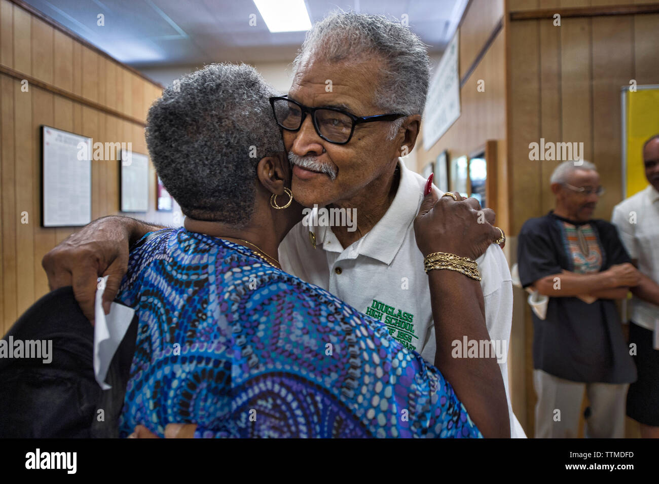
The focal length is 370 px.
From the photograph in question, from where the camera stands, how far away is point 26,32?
1.25 metres

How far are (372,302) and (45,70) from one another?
1.76 m

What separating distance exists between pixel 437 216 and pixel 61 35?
4.60ft

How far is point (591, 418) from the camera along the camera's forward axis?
1.30m

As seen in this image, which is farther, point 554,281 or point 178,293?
point 554,281

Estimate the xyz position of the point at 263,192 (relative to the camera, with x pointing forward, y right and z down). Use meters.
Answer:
(0.71, -0.13, -0.10)

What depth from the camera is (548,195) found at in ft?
5.33

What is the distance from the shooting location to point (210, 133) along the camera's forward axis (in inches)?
24.8

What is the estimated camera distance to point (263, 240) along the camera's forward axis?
0.73m

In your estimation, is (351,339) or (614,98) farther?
(614,98)

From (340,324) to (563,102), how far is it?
1.50m

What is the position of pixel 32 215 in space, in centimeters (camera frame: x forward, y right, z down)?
(148, -119, -11)

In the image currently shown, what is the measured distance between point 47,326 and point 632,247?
1512 millimetres

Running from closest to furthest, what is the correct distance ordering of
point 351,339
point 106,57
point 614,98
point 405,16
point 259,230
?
point 351,339 < point 259,230 < point 405,16 < point 106,57 < point 614,98

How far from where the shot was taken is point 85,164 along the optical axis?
1.57m

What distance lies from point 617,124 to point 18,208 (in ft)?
7.51

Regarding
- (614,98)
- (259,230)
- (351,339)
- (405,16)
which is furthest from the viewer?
(614,98)

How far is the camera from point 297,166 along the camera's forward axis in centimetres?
71

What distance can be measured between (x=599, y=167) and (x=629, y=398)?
2.63 feet

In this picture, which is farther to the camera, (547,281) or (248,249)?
(547,281)

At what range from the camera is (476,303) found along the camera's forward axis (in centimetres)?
67

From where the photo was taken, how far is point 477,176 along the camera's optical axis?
208cm

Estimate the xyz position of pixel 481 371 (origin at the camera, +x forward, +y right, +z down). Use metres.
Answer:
(0.64, 0.26, 0.22)
